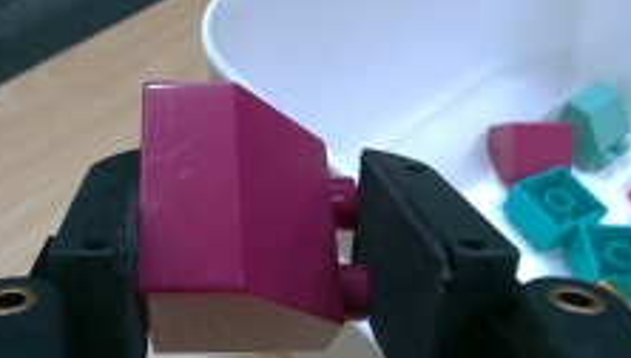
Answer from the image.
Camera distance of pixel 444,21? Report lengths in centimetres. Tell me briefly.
Along the camera's viewing axis, pixel 444,21 is 32.5 centimetres out.
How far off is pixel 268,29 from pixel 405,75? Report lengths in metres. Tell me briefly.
The real-world distance between pixel 405,75 and pixel 268,29 is approximately 0.119 metres.
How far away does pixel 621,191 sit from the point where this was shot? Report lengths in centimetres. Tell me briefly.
From where the picture was taken, pixel 621,191 is about 36.0 centimetres away.
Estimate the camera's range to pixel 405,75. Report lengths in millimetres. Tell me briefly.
The distance from the camera to pixel 405,75 is 328 millimetres.
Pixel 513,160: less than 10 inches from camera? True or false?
false
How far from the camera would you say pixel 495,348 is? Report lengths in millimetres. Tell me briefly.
In this image, the depth of pixel 495,348 is roughly 82 millimetres.
